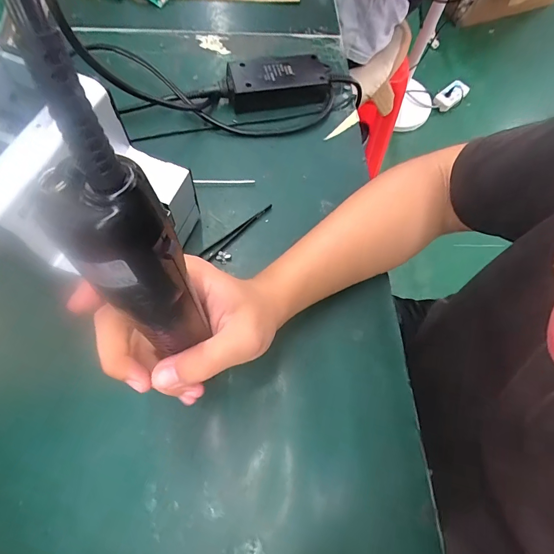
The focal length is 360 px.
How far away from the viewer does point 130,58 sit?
0.44 meters

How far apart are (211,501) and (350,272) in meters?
0.23

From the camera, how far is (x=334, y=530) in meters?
0.29

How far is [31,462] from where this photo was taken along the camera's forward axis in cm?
29.0

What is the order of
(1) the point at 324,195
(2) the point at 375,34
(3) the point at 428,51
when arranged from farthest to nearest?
(3) the point at 428,51 → (2) the point at 375,34 → (1) the point at 324,195

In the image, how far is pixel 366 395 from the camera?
32.9 cm

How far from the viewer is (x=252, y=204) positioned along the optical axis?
0.40 metres

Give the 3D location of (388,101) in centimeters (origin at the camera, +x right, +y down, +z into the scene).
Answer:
(25.7, -40.5, 83.3)

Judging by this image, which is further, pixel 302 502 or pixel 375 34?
pixel 375 34

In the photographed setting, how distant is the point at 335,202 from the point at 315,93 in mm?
144

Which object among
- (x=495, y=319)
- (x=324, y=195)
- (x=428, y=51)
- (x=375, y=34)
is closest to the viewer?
(x=495, y=319)

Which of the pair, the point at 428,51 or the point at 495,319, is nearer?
the point at 495,319

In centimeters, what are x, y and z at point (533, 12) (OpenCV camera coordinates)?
(131.8, -135.6, 184.8)

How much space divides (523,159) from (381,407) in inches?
9.41

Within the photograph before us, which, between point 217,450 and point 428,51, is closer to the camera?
point 217,450

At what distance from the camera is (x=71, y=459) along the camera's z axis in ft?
0.95

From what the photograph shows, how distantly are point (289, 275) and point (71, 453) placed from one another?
0.23 meters

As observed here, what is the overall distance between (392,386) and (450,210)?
17.7 centimetres

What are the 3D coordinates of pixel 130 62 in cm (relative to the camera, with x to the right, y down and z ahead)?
(-18.1, -26.4, 44.4)

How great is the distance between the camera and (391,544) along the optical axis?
0.29m

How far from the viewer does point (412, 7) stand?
2.726ft

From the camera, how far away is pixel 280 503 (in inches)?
11.70

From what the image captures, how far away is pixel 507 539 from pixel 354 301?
20.8 cm
